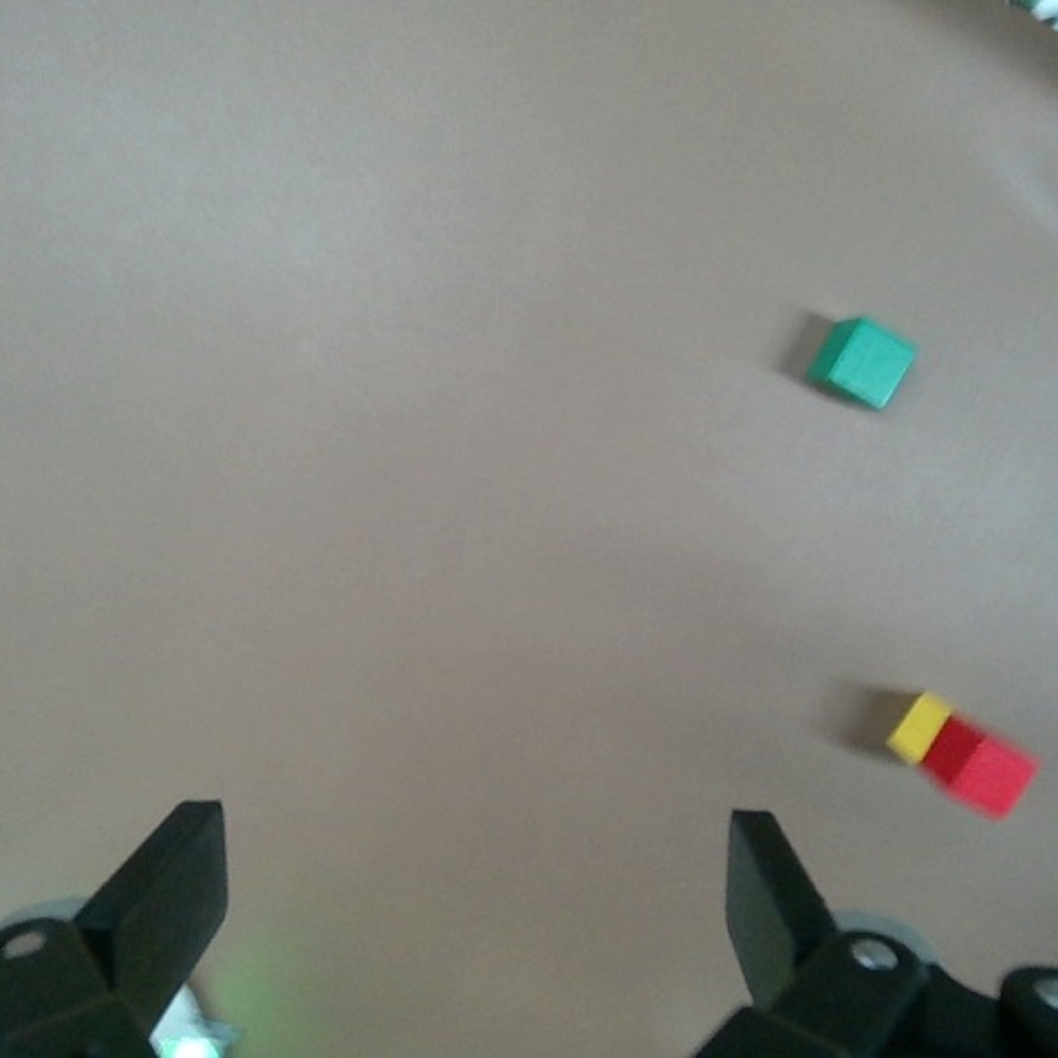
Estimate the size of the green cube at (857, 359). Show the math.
True size ≈ 5.8 cm
Opposite edges: (827, 342), (898, 382)
Size in pixels = sqrt((898 - 827)^2 + (382 - 342)^2) = 81 px
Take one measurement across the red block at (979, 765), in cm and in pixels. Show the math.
True size ≈ 5.1 cm
Opposite edges: (961, 798), (996, 737)
Size in pixels = sqrt((996 - 961)^2 + (798 - 737)^2) = 70 px
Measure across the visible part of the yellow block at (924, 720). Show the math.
True size ≈ 5.7 cm
Opposite edges: (899, 757), (940, 699)
Size in pixels = sqrt((940 - 899)^2 + (757 - 699)^2) = 71 px
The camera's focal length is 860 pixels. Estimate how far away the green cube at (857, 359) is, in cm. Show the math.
Depth = focal length * true size / size in pixels = 860 * 5.8 / 81 = 61.6 cm
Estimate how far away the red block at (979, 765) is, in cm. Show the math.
Depth = focal length * true size / size in pixels = 860 * 5.1 / 70 = 62.7 cm
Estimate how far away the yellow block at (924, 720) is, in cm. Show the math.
Depth = focal length * true size / size in pixels = 860 * 5.7 / 71 = 69.0 cm
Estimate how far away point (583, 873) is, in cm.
72.3
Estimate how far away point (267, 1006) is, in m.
0.737
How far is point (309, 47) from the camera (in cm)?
59.8
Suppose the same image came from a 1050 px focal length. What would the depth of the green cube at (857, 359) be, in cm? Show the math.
Depth = focal length * true size / size in pixels = 1050 * 5.8 / 81 = 75.2 cm
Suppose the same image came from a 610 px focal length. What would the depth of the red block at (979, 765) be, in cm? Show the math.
Depth = focal length * true size / size in pixels = 610 * 5.1 / 70 = 44.4 cm
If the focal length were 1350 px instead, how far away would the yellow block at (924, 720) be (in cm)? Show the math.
Depth = focal length * true size / size in pixels = 1350 * 5.7 / 71 = 108.4 cm
